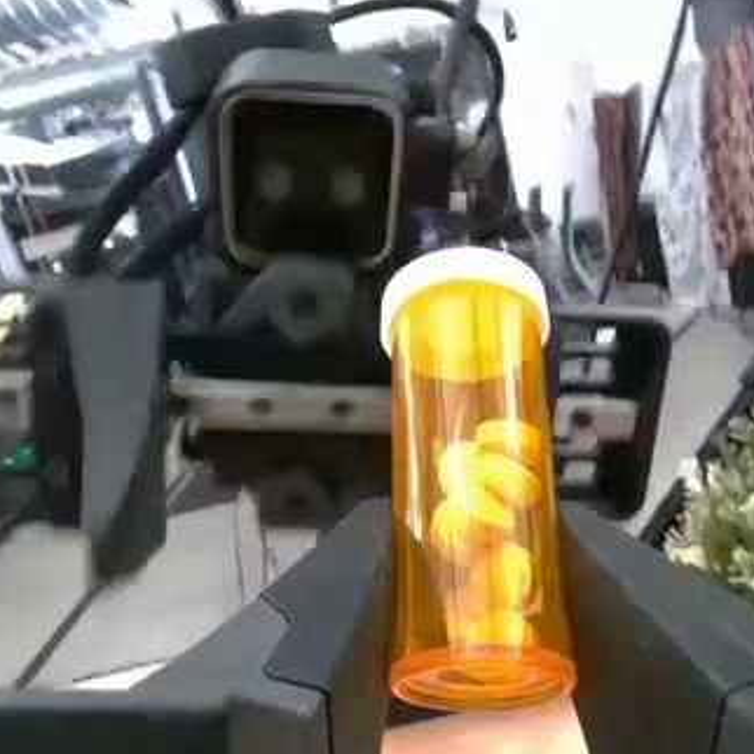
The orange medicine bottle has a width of 2.1 centimetres.
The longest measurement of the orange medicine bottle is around 6.4 centimetres.
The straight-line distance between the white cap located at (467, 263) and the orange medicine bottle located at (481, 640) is 5.5 centimetres.
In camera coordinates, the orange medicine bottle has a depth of 8.5 centimetres.
